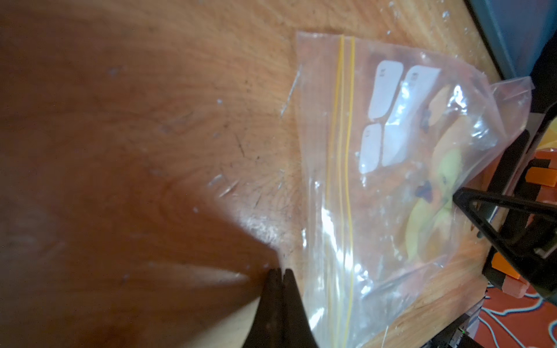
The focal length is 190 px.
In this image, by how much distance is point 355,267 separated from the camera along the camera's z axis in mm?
125

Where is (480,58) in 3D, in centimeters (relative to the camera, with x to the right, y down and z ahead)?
(16.9, -8.7, 16.6)

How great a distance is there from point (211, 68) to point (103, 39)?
0.03 m

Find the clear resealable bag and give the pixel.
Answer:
[392,180]

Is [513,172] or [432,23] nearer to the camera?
[432,23]

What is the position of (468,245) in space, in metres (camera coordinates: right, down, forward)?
(0.272, 0.106, 0.285)

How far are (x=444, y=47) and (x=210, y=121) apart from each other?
161 millimetres

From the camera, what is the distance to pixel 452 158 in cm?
17.3

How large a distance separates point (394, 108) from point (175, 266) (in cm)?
12.6

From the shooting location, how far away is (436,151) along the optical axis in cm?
15.1

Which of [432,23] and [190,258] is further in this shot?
[432,23]

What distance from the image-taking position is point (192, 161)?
0.07 m

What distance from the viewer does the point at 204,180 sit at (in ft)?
0.22

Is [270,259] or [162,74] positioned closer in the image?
[162,74]

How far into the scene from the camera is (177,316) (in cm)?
7.2

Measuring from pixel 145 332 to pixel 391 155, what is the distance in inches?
5.41

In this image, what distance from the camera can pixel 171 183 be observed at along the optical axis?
6.3 cm

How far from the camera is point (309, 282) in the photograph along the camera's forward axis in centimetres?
10.8
